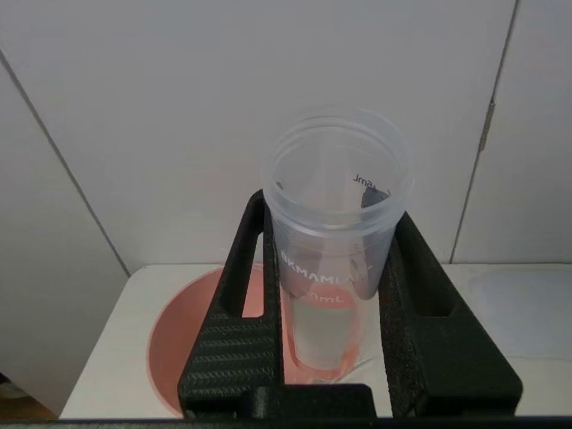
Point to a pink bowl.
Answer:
(177,339)

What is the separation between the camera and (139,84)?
323mm

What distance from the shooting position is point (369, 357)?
36.5 cm

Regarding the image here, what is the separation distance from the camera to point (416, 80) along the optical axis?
0.998 feet

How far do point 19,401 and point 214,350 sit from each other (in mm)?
1458

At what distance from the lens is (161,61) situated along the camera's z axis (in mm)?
309

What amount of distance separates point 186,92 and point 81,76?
8.7 centimetres

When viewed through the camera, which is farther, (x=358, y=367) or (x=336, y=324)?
(x=358, y=367)

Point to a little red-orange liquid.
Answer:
(341, 373)

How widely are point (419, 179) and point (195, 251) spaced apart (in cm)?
26.6

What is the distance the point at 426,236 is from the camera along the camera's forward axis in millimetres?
418

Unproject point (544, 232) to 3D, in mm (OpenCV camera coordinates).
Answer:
(274, 19, 399)

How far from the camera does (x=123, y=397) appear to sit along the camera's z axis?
0.366 meters

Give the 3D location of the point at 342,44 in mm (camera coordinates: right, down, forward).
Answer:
(43, -129, 290)

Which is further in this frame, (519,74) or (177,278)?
(177,278)

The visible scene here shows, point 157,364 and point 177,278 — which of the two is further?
point 177,278

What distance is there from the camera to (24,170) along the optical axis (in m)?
0.392

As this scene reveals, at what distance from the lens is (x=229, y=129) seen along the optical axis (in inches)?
13.62

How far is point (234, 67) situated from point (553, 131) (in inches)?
10.83
